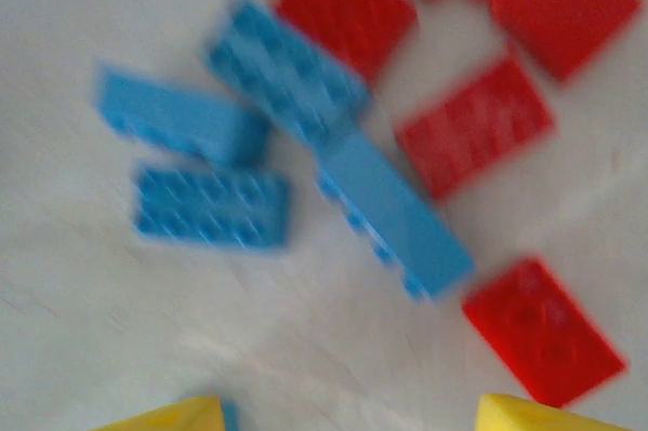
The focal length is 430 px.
Input: Is the gripper horizontally offset to the right of the long blue brick at (311, 94)? Reply YES or NO.
Output: YES
Input: Would moving the gripper ahead by 5 centimetres carry its fingertips past the long blue brick at (311, 94)? Reply YES or NO.
Output: NO
Input: what vertical direction in the picture gets the gripper away from the long blue brick at (311, 94), down or up?
Output: down
